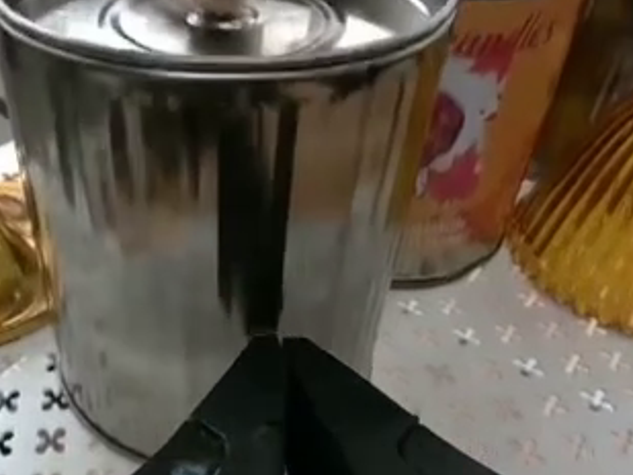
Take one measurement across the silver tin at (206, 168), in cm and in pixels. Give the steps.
Physical size ≈ 6.4 cm
Opposite edges: (37, 202), (425, 125)
Apparent size = √((425 - 37)² + (202 - 125)²) = 396 px
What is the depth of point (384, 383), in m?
0.159
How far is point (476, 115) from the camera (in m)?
0.145
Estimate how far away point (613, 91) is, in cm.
19.4
